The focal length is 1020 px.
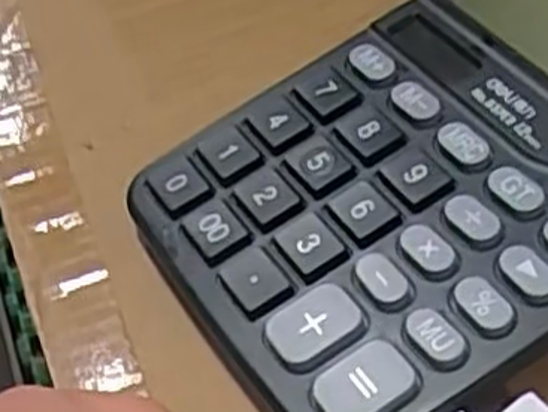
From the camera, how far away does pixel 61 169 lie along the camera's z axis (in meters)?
0.323

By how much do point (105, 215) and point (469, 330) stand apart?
0.384 feet

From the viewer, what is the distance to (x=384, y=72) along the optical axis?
0.970 feet

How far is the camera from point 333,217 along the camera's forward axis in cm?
26.6

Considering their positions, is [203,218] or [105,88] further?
[105,88]

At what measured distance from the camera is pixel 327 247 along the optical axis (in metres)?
0.261

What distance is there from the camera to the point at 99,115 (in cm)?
33.2

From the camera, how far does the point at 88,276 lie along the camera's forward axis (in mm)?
287

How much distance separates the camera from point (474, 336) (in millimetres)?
237

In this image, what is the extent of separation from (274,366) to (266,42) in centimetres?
14.4

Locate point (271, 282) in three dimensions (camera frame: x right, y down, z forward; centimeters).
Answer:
(-0.1, 2.0, 25.8)

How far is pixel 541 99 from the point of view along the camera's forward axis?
0.278 m

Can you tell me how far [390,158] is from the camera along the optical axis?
0.901 ft

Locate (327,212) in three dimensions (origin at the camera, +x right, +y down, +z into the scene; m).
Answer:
(0.014, 0.002, 0.267)

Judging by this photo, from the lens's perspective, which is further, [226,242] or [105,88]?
[105,88]

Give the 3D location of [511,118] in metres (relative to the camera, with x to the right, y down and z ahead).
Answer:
(0.064, -0.023, 0.277)

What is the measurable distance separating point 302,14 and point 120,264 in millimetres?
121

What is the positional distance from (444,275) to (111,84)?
145mm
